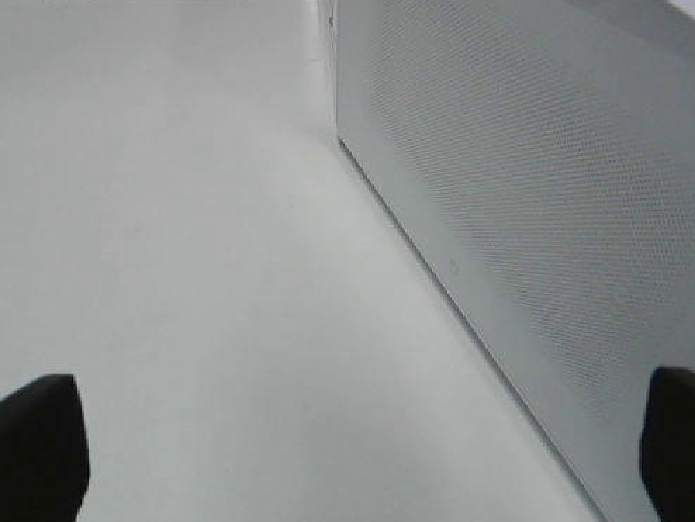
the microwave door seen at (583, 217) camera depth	311 millimetres
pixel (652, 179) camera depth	264 millimetres
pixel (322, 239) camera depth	511 millimetres
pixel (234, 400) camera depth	425 millimetres
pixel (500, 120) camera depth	347 millimetres
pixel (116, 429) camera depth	412 millimetres
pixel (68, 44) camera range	677 millimetres
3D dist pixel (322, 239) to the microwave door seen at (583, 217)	235 millimetres
